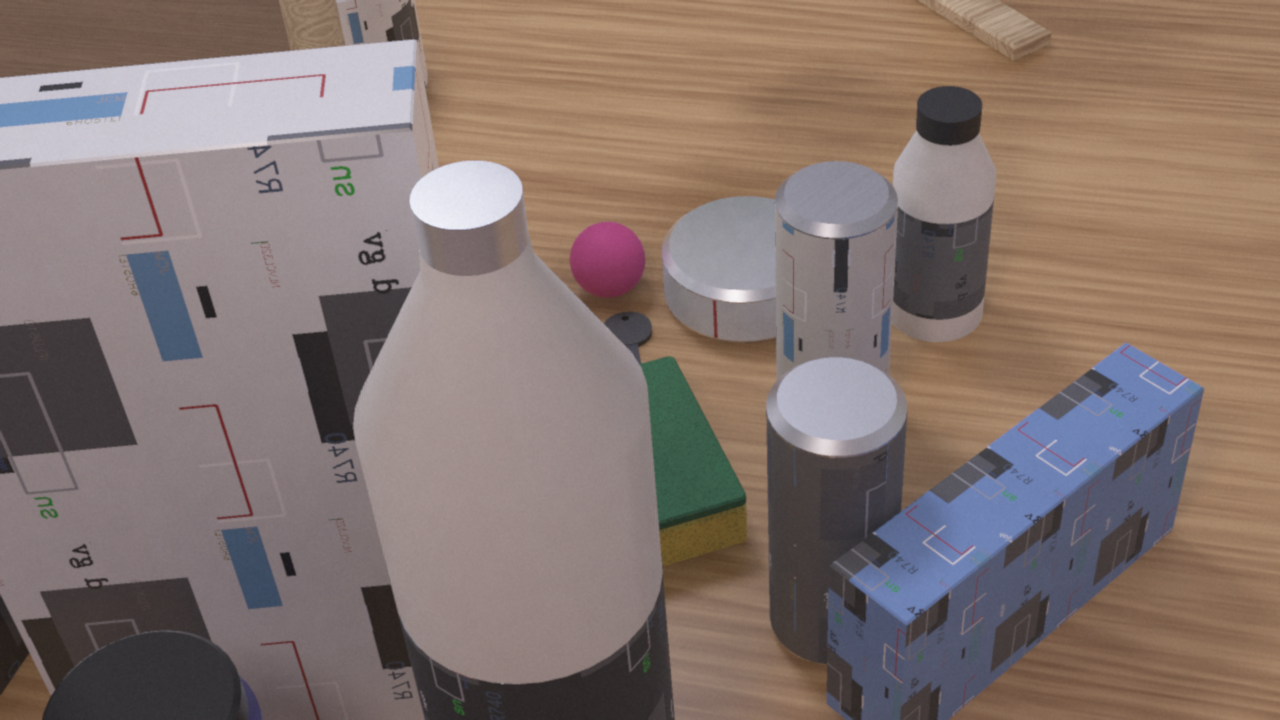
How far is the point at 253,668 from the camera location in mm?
668

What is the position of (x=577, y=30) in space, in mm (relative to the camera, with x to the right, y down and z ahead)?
(-40, -213, 1093)

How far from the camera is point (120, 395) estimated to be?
0.566m

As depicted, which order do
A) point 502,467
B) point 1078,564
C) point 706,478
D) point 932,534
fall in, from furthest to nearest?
point 706,478 → point 1078,564 → point 932,534 → point 502,467

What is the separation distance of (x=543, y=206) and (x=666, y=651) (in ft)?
1.418

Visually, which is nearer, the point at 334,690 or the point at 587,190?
the point at 334,690

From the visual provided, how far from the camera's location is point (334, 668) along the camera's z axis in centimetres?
67.2

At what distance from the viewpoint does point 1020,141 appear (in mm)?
974

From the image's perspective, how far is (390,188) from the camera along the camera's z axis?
516 mm

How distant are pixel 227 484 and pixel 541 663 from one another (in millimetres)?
149

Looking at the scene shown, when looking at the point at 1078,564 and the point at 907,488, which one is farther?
the point at 907,488

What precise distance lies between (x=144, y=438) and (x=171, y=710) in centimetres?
9.6

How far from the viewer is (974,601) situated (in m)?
0.644

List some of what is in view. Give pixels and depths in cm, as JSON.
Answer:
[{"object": "can", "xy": [724, 269], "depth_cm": 85.2}]

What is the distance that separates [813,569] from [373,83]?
268 mm

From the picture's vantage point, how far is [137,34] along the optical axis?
98.86 inches

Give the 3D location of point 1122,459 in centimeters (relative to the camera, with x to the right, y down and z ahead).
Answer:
(19.2, 4.0, 67.3)

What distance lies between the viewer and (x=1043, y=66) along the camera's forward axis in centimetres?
102.9
